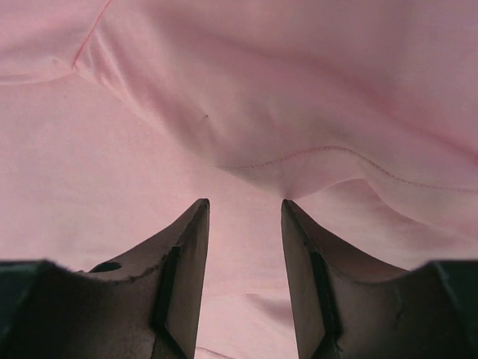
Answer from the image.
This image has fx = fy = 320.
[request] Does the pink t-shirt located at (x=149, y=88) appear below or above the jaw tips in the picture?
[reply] above
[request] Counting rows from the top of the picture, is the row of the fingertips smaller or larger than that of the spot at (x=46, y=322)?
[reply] smaller
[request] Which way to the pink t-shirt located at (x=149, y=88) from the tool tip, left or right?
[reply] left
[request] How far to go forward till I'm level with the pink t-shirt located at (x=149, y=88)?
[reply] ~4 centimetres
